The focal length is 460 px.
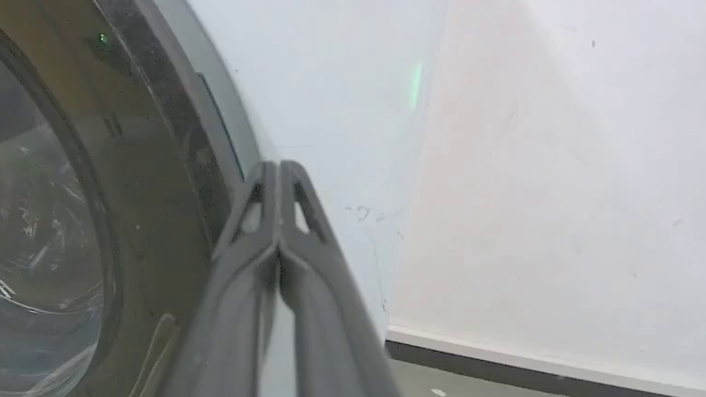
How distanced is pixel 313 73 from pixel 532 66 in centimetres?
58.3

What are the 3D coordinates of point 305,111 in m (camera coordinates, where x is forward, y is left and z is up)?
(0.199, 0.021, 0.039)

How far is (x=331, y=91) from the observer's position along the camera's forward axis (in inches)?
7.69

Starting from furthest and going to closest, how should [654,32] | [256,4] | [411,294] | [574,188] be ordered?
[411,294]
[574,188]
[654,32]
[256,4]

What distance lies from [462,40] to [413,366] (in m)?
0.575

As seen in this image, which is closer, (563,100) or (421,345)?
(563,100)

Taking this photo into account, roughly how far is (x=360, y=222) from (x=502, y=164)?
57.6cm

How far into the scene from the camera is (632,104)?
0.703 metres

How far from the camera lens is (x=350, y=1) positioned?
0.597ft

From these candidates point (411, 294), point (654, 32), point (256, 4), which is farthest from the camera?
point (411, 294)

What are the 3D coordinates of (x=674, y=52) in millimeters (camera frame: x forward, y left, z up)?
(674, -438, 203)

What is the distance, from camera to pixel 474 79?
699mm

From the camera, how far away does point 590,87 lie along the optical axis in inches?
27.41

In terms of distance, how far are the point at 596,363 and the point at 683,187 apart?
329 mm

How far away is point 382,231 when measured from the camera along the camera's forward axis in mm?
220

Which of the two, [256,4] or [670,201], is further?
[670,201]

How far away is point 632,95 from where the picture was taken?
69.9cm

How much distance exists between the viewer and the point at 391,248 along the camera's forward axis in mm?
226

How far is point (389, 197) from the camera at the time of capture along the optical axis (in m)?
0.212

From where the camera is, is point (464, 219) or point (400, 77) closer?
point (400, 77)

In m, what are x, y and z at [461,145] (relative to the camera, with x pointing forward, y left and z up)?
(0.738, -0.166, 0.084)

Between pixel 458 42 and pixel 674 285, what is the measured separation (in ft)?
1.707

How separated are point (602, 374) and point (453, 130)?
19.91 inches
